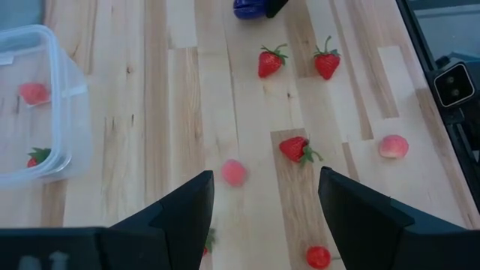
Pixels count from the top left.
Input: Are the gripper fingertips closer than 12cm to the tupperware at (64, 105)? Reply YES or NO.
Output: NO
